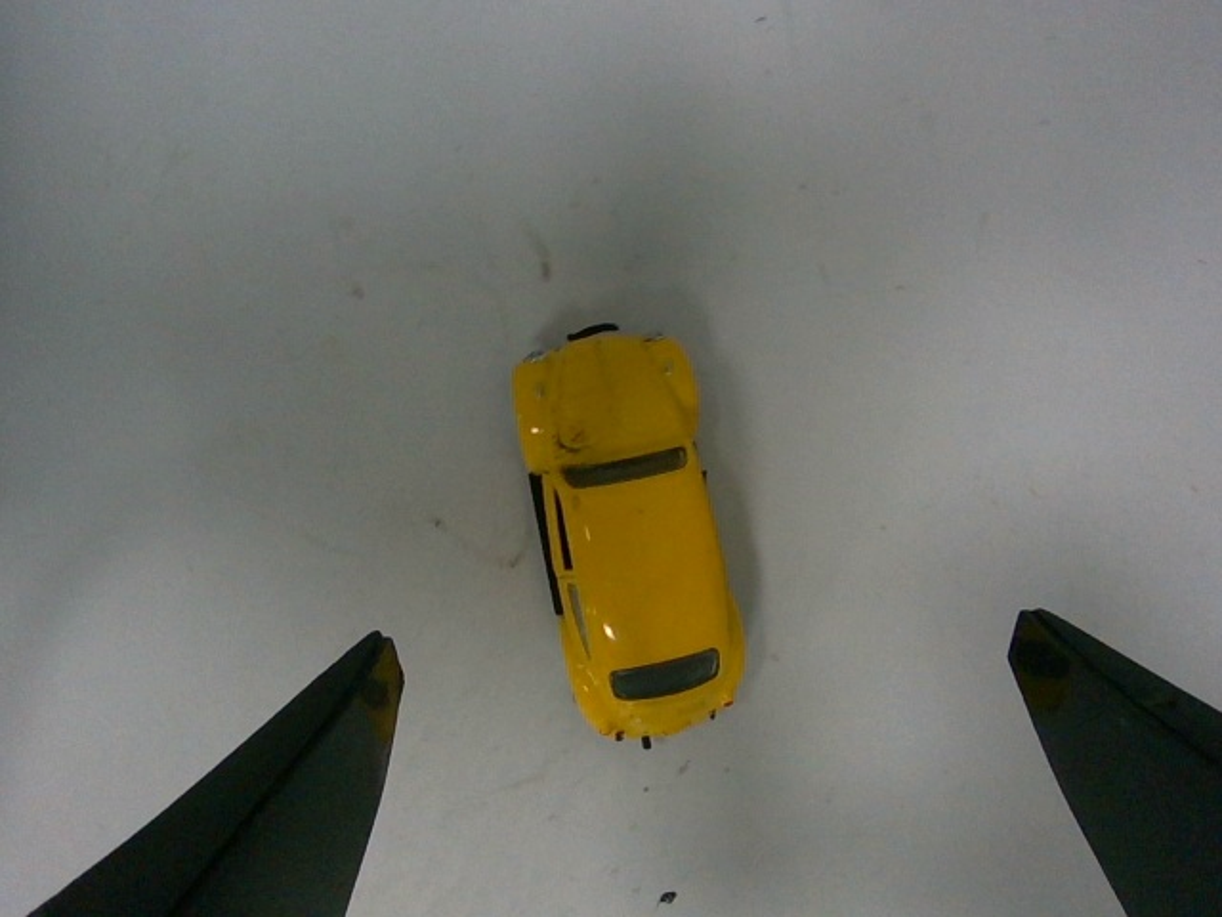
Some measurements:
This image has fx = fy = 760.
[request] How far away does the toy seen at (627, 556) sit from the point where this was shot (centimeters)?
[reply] About 16.7 centimeters.
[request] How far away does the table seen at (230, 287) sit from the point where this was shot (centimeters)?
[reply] About 20.0 centimeters.
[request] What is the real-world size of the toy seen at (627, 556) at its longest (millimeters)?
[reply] About 100 millimeters.
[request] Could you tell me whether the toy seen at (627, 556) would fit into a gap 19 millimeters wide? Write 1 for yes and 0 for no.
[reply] 0
